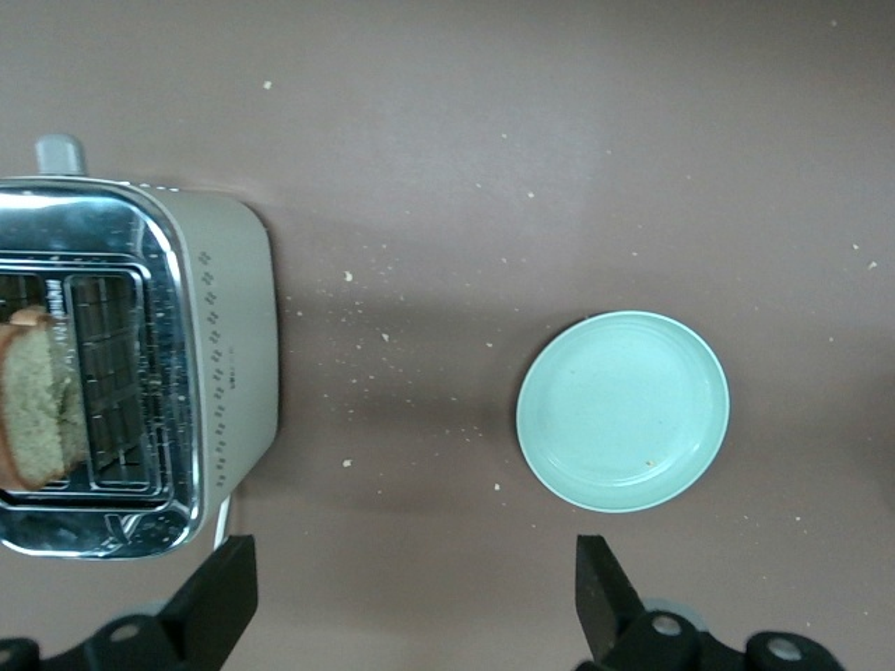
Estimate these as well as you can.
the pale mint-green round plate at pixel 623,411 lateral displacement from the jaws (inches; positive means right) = 7
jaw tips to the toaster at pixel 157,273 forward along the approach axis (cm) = 16
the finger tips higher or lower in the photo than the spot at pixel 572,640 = higher
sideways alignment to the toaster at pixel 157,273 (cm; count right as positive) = -16
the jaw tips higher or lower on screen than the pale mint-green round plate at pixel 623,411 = lower
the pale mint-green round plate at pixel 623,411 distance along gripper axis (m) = 0.36
